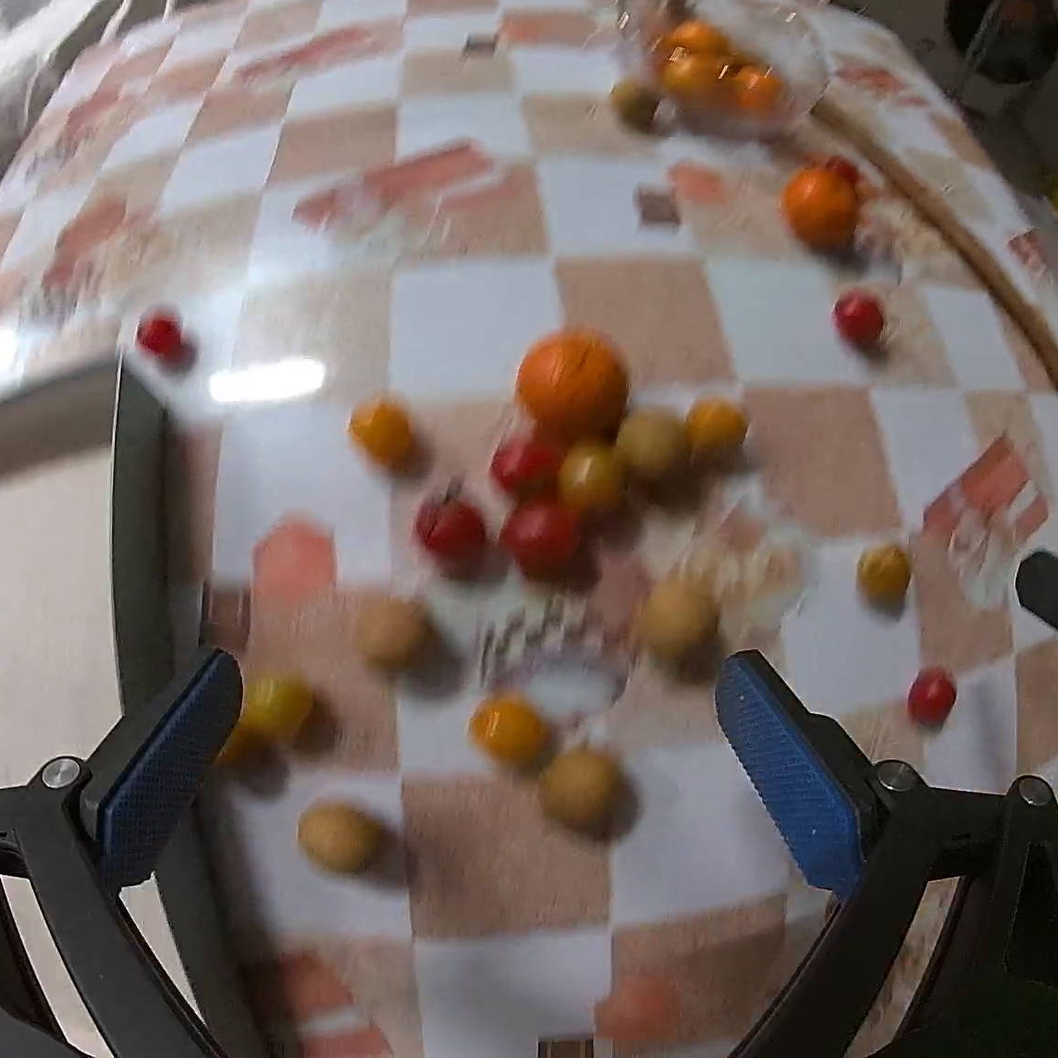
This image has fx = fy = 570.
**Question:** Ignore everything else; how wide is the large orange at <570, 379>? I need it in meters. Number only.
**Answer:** 0.037

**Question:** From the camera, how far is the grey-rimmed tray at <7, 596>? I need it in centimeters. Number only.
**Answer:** 17.8

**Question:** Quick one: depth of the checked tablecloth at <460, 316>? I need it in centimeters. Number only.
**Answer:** 21.1

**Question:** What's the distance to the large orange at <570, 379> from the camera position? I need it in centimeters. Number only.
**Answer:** 17.1

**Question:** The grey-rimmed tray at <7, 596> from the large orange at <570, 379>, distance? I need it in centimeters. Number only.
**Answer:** 24.0

